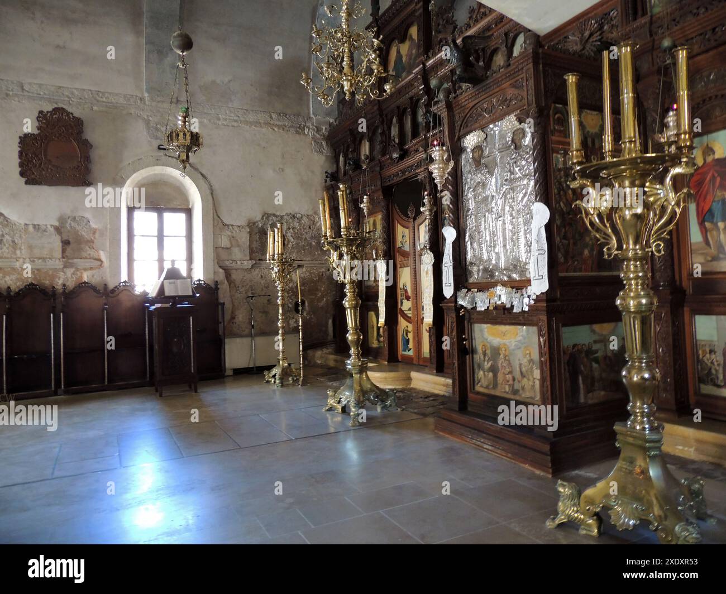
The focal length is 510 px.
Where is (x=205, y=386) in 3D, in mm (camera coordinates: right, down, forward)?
(-2479, 1399, 8000)

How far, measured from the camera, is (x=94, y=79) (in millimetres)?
8453

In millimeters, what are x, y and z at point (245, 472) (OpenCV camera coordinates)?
(-866, 1290, 3752)

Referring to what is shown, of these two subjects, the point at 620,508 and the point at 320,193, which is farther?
the point at 320,193

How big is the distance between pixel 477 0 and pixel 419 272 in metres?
3.66

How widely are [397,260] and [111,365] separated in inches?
190

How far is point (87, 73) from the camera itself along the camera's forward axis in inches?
332

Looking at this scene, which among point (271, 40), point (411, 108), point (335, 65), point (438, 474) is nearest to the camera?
point (438, 474)

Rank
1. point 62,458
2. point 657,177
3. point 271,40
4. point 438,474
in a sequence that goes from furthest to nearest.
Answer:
point 271,40 > point 62,458 > point 438,474 > point 657,177

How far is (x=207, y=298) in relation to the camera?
29.2 ft

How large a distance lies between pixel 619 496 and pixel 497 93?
316cm

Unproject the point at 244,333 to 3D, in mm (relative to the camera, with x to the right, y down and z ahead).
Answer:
(-2176, 660, 9336)

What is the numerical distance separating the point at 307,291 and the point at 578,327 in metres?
6.72

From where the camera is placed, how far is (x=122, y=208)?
854cm

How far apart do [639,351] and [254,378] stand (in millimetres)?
6970

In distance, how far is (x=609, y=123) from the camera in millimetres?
2391

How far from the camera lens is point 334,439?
15.0 feet

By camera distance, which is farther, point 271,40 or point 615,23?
point 271,40

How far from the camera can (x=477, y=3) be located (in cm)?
646

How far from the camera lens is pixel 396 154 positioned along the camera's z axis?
26.2ft

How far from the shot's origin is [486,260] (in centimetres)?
448

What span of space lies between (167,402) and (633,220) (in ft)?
19.7

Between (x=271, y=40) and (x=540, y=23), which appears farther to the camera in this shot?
(x=271, y=40)
